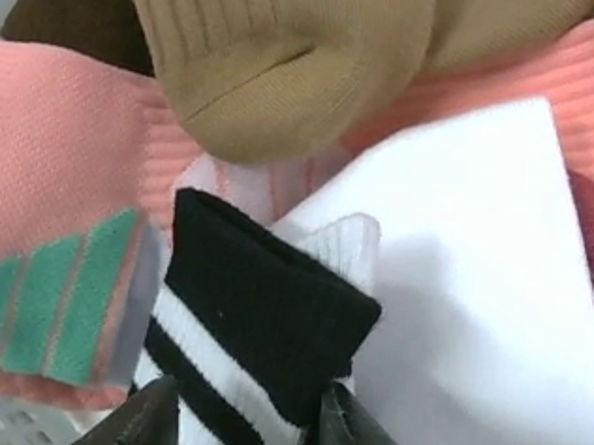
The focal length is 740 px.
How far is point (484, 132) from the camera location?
0.18 meters

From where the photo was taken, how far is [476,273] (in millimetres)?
166

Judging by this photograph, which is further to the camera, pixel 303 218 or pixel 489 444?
pixel 303 218

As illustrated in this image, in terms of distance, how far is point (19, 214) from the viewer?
18.6cm

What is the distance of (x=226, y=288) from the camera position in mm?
162

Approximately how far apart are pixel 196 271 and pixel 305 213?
0.04m

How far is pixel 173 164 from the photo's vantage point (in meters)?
0.20

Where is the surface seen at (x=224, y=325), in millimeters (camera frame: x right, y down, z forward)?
(-16, 23, 162)

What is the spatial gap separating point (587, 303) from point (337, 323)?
0.188 feet

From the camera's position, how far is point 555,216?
16.9cm

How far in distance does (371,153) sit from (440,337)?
0.171ft

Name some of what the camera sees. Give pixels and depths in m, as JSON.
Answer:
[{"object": "black-and-white striped sock", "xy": [258, 333], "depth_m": 0.154}]

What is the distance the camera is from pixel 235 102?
19.2cm

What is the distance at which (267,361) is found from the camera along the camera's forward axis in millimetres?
152

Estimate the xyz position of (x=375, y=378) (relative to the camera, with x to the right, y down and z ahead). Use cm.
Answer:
(1.8, 3.5, 16.5)

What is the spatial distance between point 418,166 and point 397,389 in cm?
5.5

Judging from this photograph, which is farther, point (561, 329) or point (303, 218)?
point (303, 218)
